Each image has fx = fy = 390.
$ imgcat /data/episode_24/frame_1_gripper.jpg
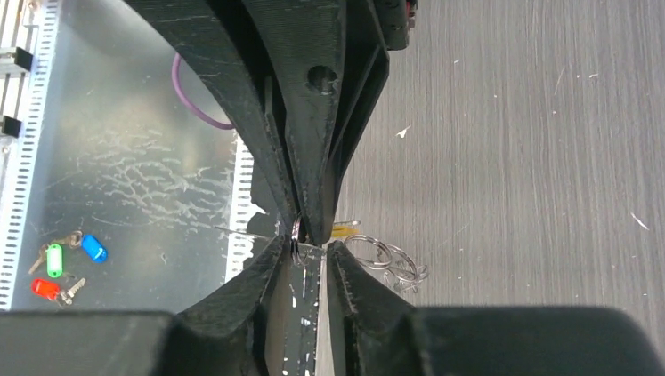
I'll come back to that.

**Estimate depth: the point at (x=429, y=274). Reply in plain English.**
About 480 millimeters from the camera.

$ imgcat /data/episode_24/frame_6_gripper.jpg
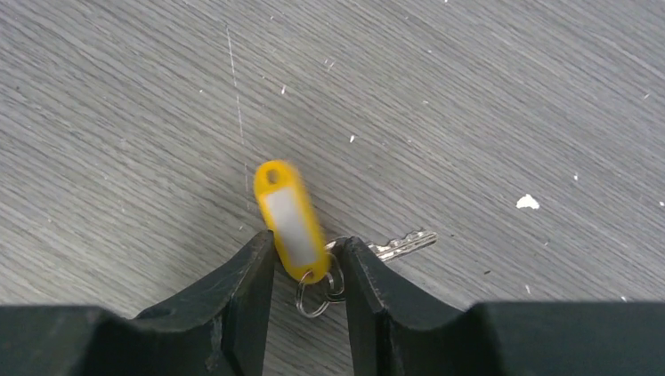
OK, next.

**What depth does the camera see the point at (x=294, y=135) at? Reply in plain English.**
It's about 158 millimeters away.

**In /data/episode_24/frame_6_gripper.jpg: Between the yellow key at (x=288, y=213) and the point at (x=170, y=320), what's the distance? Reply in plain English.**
74 millimeters or so.

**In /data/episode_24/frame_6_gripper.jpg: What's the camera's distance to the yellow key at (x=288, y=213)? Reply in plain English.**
Somewhere near 139 millimeters.

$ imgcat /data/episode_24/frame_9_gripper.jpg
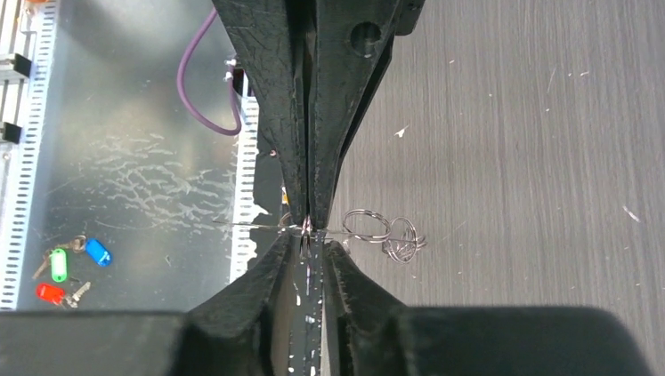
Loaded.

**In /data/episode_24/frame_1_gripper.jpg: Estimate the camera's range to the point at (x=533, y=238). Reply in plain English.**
Roughly 472 millimeters.

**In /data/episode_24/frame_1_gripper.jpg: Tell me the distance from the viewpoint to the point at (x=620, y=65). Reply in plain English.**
496 millimeters or so.

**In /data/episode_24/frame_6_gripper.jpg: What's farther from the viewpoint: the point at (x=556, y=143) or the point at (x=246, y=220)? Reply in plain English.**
It's the point at (x=556, y=143).

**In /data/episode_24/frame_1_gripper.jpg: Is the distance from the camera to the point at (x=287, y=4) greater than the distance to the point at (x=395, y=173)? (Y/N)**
N

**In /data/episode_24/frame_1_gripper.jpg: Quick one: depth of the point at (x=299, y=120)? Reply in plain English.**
The camera is 113 millimeters from the point at (x=299, y=120).

